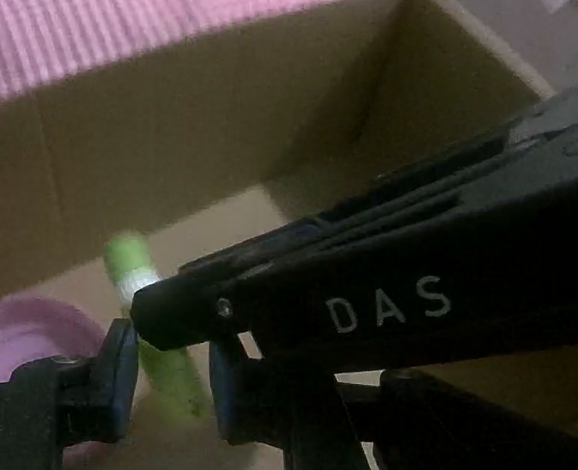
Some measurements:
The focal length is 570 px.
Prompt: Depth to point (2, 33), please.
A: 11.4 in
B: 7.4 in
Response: A

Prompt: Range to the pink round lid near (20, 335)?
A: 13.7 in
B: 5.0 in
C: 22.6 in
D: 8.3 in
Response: D

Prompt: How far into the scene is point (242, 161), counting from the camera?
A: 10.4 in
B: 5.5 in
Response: A

